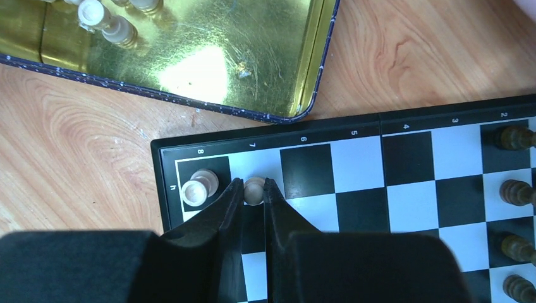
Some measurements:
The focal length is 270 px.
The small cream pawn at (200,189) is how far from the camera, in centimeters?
13.7 cm
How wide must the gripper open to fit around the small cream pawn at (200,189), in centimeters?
1.3 cm
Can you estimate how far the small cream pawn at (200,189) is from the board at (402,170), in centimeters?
12.5 cm
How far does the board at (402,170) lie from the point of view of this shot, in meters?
0.171 m
